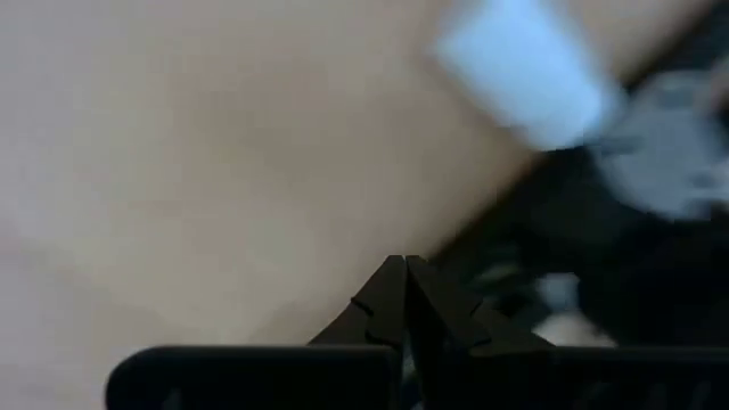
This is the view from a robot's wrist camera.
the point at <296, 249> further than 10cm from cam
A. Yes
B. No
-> A.
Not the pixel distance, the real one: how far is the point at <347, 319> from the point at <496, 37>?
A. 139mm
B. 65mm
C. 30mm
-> A.
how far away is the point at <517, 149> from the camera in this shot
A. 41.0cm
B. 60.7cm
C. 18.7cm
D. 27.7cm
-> C.
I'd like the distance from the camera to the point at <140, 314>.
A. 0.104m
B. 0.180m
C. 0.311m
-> B.
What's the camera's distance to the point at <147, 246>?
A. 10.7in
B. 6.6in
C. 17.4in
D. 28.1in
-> B.
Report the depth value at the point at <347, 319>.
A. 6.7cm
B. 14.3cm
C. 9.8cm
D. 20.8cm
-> A.
